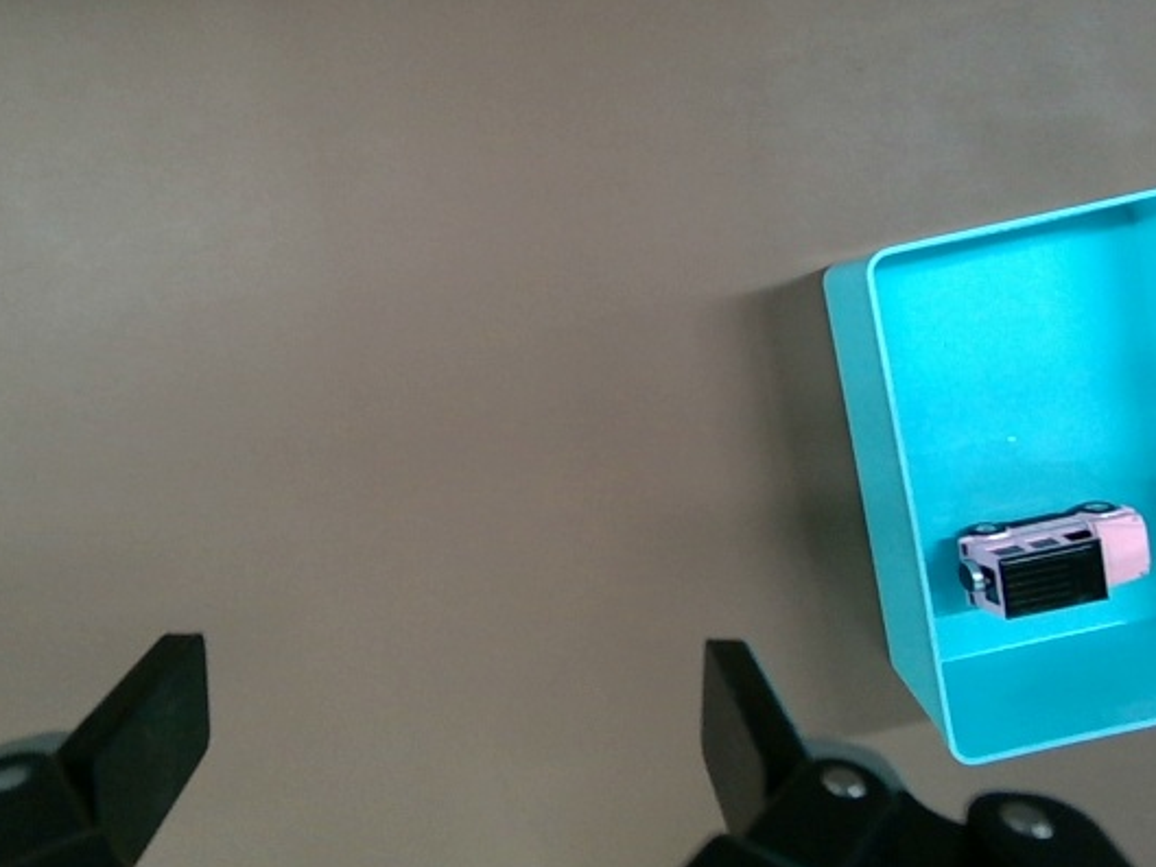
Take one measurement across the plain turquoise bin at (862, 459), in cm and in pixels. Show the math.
Real span ~ 33.9 cm
Edge pixels: (1014, 221), (1108, 735)
Apparent span = sqrt((1108 - 1014)**2 + (735 - 221)**2) = 523 px
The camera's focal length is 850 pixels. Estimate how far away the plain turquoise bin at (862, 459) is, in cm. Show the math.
Distance from the camera = focal length * real span / apparent span = 850 * 33.9 / 523 = 55.1 cm
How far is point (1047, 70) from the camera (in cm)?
58.0
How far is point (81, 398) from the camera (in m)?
0.590
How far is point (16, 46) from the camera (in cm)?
56.9
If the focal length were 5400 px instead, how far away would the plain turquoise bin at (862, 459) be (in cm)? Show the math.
Distance from the camera = focal length * real span / apparent span = 5400 * 33.9 / 523 = 350.0 cm
